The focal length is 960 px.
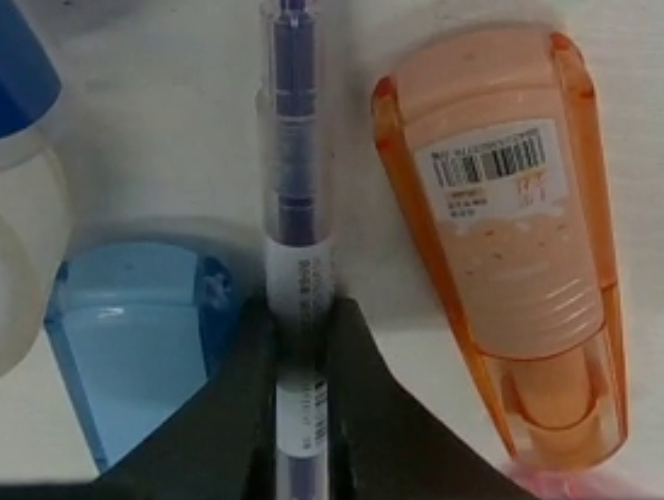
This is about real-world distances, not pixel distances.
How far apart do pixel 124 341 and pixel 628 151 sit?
0.075 meters

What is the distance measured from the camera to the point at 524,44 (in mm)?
111

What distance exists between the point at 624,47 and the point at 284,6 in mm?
44

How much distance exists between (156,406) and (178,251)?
25mm

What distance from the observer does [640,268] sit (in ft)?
0.482

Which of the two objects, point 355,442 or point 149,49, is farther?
point 149,49

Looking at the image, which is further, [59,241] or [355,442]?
[59,241]

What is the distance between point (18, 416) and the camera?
16.7cm

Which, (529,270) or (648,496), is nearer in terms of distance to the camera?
(529,270)

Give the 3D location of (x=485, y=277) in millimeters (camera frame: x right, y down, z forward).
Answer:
(21, 4, 129)

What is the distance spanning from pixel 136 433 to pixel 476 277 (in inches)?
2.29

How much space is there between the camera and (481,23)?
0.117 meters

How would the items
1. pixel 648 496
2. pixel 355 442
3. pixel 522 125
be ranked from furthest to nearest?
pixel 648 496 → pixel 522 125 → pixel 355 442

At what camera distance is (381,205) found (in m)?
0.136

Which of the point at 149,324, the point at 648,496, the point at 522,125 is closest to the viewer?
the point at 522,125

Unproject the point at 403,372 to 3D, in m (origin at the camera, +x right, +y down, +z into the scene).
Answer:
(0.012, 0.020, 0.163)

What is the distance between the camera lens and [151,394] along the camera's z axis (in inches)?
5.58

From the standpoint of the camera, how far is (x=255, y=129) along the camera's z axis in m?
0.127

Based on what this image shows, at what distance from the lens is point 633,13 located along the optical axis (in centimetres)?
11.7

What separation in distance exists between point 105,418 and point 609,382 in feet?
0.253

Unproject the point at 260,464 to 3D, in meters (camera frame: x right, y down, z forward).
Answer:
(-0.006, 0.019, 0.085)

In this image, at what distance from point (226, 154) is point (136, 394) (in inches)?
1.54

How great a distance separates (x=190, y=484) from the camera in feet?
0.260
